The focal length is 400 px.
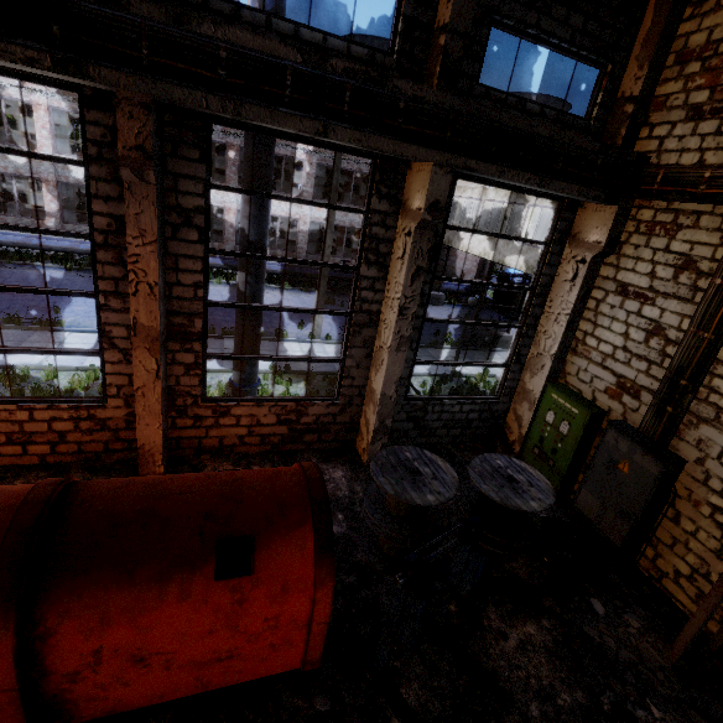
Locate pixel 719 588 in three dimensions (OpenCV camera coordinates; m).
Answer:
(4.93, 3.12, 5.35)

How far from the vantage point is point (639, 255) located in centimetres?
783

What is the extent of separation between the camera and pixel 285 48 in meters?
5.29

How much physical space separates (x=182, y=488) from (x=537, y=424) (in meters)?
8.04

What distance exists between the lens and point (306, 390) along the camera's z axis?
516 inches

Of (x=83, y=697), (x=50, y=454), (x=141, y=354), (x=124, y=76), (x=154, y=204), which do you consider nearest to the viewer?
(x=83, y=697)

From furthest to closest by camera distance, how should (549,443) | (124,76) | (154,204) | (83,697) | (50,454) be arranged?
(549,443)
(50,454)
(154,204)
(124,76)
(83,697)

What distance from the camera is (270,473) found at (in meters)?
5.43

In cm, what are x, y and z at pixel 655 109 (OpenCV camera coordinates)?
(584, -500, 757)

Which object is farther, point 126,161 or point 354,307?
point 354,307

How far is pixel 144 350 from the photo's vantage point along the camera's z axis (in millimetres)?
6615

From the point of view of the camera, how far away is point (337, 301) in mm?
24134

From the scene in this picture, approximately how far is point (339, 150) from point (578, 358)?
6.97m

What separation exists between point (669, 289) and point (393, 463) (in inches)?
242

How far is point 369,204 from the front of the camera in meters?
7.46

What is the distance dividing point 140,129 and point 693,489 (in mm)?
10360

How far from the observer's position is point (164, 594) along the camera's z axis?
4.20 m

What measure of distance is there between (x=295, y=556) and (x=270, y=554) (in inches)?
11.3

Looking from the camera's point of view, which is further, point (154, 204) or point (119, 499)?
point (154, 204)

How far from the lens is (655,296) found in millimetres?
7518

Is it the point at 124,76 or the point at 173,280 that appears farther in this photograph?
the point at 173,280

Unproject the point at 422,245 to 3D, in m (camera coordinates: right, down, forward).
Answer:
(1.14, -2.14, 7.23)

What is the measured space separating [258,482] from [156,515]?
117 centimetres
